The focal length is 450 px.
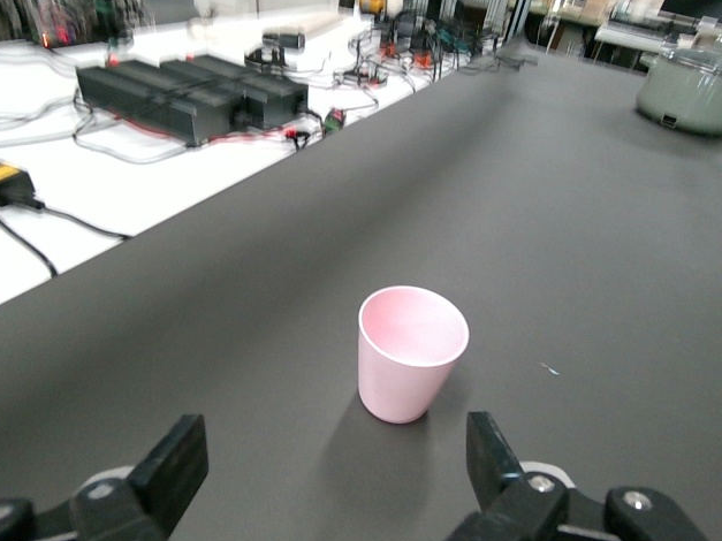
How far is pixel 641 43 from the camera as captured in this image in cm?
233.6

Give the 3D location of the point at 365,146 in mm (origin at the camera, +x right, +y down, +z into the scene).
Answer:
(8, -203, 735)

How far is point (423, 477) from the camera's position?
30.2 centimetres

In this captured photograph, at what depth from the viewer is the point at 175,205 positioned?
0.536 metres

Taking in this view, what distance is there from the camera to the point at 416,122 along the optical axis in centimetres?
85.7

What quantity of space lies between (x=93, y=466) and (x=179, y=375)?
0.265 ft

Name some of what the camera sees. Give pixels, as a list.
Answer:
- cup (409, 352)

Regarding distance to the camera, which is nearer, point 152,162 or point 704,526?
point 704,526

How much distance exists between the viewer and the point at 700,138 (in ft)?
3.374

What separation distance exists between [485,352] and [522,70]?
122.0 centimetres

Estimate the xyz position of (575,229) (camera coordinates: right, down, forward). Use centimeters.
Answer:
(29.3, -5.6, 60.5)

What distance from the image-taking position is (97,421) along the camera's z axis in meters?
0.304

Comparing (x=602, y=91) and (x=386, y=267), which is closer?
(x=386, y=267)

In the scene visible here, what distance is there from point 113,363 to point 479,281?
35.5 cm

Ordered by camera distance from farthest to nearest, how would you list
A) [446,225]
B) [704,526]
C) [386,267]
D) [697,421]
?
[446,225], [386,267], [697,421], [704,526]

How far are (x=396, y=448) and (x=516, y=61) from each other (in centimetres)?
144.8

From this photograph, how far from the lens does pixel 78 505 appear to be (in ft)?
0.330

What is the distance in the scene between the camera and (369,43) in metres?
1.341
